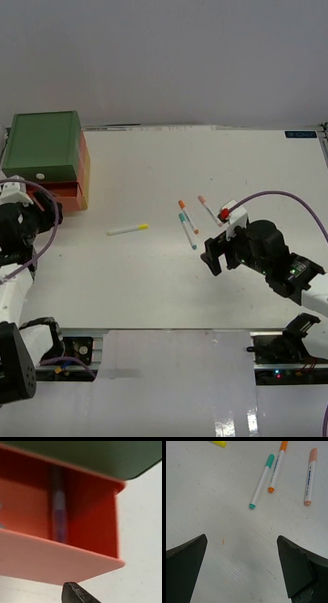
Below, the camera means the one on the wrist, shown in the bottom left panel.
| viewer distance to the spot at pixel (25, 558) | 6.5 inches |
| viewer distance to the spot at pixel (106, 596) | 13.5 inches |
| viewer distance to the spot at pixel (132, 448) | 6.5 inches |
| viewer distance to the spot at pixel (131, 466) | 7.0 inches |
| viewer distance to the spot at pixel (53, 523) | 9.4 inches |
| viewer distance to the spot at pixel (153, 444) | 6.4 inches |
